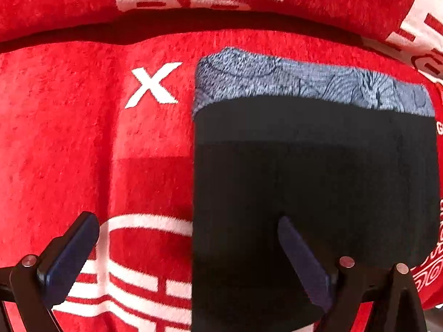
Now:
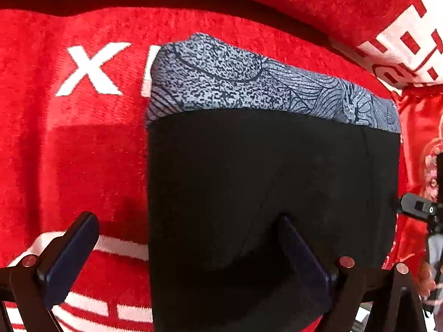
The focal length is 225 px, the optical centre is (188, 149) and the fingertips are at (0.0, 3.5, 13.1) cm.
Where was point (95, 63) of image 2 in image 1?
[155, 80]
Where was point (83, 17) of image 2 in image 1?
[142, 45]
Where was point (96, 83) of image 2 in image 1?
[157, 95]
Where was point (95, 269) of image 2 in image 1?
[151, 246]
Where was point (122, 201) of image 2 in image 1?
[178, 187]
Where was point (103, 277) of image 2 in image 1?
[157, 253]
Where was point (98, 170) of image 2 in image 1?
[159, 163]
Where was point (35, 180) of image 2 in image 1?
[107, 173]
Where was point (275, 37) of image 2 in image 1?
[306, 43]
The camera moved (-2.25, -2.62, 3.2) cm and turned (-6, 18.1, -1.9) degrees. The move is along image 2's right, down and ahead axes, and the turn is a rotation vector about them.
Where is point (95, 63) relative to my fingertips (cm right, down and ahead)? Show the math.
In image 1: (155, 80)
Lens distortion: too large to triangulate
Estimated depth ≈ 16.9 cm
Right of the camera ≈ -7.9 cm
Down from the camera ≈ -7.3 cm
From the fingertips = (right, down, depth) - fingertips = (-7.9, -7.3, 16.9) - (0.0, 3.5, 13.1) = (-7.9, -10.8, 3.8) cm
Would the fingertips close on that exact spot? no
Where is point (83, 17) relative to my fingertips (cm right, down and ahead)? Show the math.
In image 1: (142, 45)
Lens distortion: too large to triangulate
Estimated depth ≈ 17.6 cm
Right of the camera ≈ -10.3 cm
Down from the camera ≈ -13.0 cm
From the fingertips = (right, down, depth) - fingertips = (-10.3, -13.0, 17.6) - (0.0, 3.5, 13.1) = (-10.3, -16.5, 4.5) cm
Would the fingertips close on that exact spot? no
